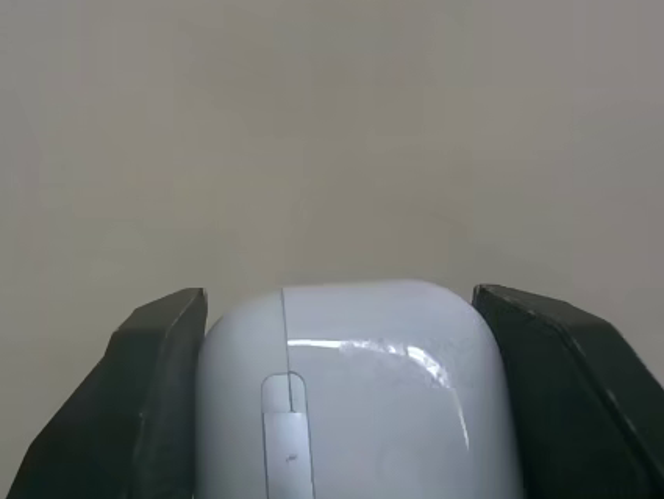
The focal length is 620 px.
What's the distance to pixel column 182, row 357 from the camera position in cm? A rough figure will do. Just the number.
8
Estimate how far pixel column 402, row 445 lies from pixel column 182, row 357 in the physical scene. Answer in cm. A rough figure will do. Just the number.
3
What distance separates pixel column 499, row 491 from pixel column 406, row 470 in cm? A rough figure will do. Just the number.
1
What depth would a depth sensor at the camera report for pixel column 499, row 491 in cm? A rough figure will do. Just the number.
8
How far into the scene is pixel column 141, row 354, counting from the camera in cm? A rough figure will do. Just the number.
7
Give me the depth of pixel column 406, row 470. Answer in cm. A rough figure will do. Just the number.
7
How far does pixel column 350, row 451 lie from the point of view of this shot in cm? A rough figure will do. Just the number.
7
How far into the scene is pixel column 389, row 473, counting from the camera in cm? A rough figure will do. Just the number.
7
